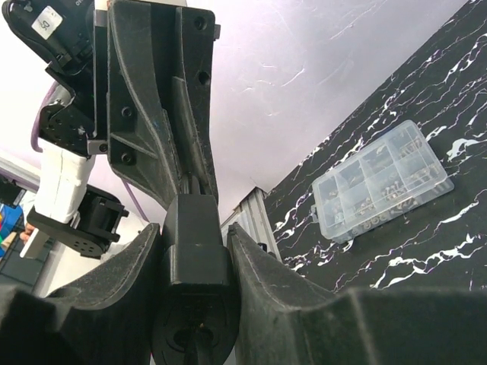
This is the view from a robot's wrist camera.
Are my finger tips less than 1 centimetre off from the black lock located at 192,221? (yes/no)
no
